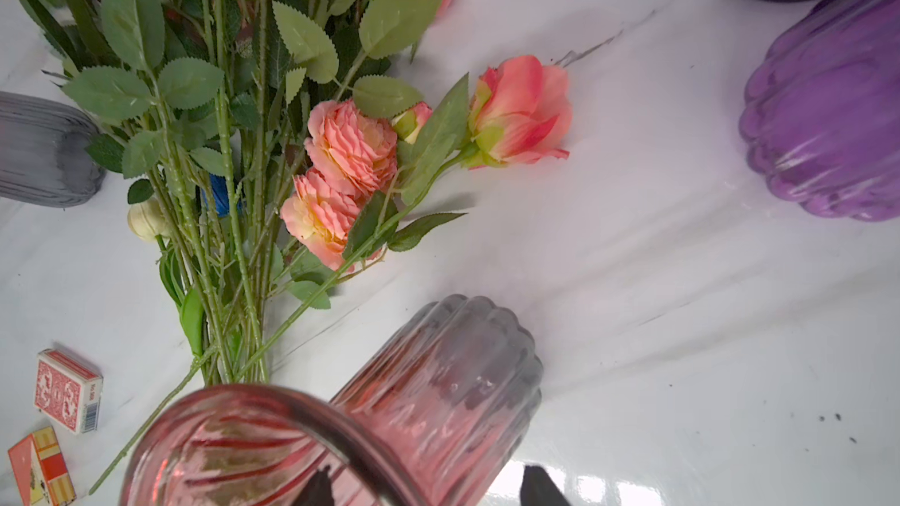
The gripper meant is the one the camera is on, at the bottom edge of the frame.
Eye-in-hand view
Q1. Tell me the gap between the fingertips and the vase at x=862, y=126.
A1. About 22.2cm

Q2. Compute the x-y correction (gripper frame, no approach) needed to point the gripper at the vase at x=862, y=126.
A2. Right 18.1cm, up 7.0cm

